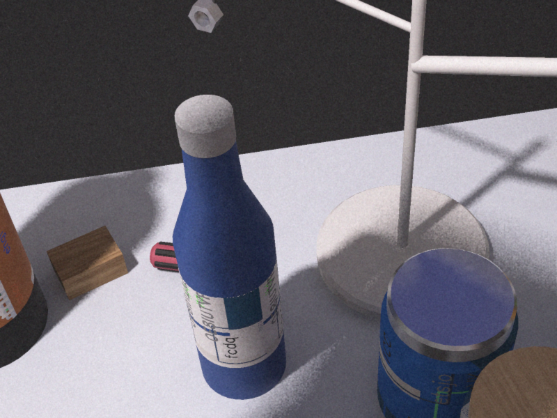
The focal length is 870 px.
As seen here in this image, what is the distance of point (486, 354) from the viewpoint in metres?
0.484

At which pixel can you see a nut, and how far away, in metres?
(202, 19), 0.592 metres

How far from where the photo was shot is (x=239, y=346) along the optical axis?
0.544 m

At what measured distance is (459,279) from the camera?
0.507 meters

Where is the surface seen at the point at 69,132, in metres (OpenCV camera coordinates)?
(-0.411, -0.151, 1.703)

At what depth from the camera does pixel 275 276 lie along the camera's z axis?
526mm

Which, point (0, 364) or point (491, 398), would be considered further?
point (0, 364)

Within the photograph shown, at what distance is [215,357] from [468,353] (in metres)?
0.166

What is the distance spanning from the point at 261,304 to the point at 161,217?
8.35 inches

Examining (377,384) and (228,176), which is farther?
(377,384)

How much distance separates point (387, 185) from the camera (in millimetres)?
704

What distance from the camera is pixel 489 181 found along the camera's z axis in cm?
71.6

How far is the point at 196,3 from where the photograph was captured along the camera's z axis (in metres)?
0.579

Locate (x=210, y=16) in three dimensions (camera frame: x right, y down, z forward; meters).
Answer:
(-0.045, -0.128, 0.578)

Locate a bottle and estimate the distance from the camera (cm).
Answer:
(226, 258), 48.5 cm

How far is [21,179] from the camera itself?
162.0cm

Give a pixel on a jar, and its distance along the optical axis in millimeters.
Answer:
[441,331], 483 millimeters

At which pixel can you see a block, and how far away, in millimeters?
(87, 262), 652 millimeters

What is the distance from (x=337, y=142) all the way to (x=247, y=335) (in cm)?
27.0

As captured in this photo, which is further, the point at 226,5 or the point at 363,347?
the point at 226,5
